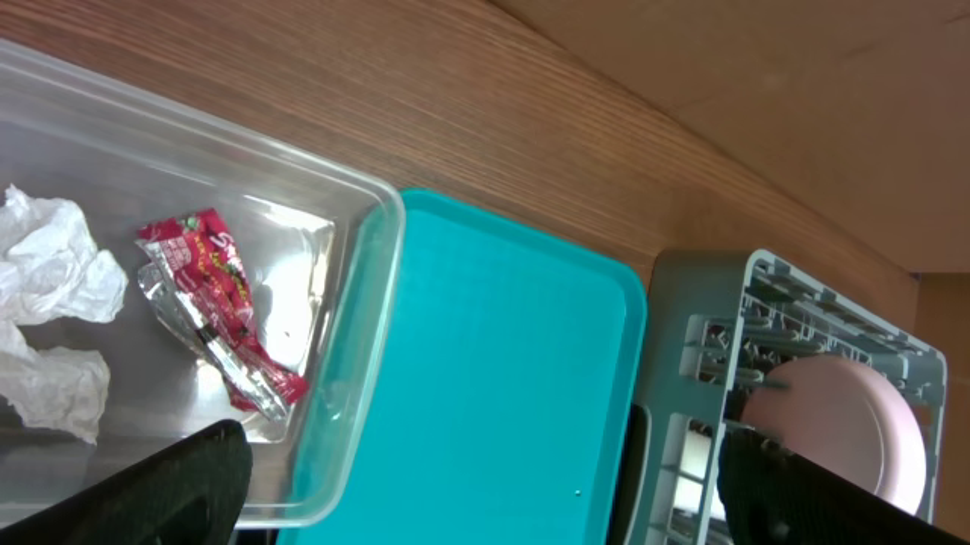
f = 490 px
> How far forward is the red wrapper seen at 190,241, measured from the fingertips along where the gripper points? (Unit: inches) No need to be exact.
8 inches in the pointing direction.
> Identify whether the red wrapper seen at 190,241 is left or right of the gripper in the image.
Left!
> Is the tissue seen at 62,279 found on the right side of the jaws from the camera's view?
No
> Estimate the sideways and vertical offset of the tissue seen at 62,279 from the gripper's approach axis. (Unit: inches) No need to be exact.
Move the gripper 9 inches left and 2 inches down.
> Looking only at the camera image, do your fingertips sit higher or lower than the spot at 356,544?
In the camera image, the fingertips appear higher than the spot at 356,544.
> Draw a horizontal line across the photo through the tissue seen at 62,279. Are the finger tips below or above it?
In the photo, the finger tips are below the tissue seen at 62,279.
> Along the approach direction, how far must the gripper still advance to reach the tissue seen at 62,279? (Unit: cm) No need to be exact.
The tissue seen at 62,279 is 16 centimetres ahead.
